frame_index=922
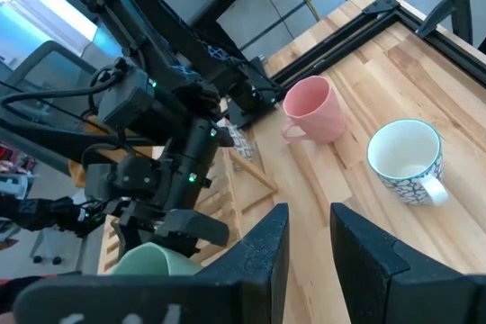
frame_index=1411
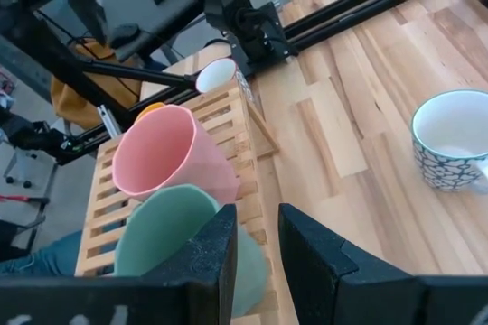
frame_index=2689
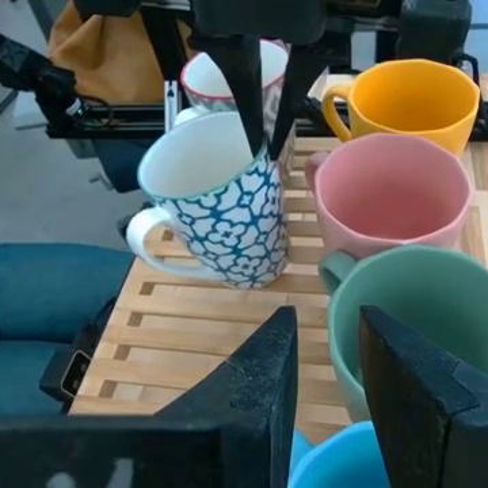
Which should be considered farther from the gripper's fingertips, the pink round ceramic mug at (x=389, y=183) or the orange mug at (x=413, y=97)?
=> the orange mug
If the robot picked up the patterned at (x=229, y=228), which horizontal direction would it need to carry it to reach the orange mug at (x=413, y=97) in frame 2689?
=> right
